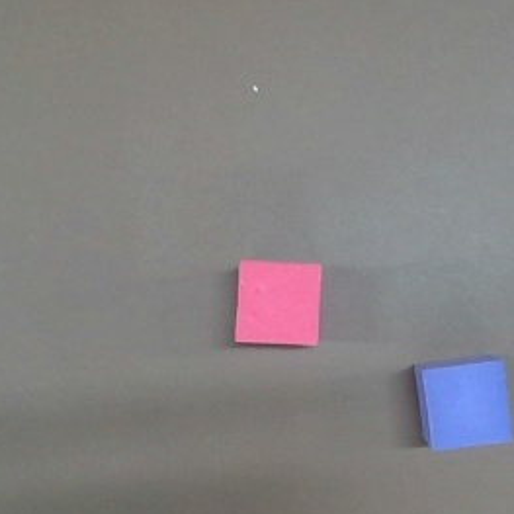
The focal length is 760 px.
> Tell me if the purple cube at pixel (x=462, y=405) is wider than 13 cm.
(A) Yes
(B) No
B
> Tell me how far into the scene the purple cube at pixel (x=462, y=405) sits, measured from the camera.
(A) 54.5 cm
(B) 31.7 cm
A
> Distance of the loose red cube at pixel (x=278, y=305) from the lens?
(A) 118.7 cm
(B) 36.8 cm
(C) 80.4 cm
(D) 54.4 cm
D
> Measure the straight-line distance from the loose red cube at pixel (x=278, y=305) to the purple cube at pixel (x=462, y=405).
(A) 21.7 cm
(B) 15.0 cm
B
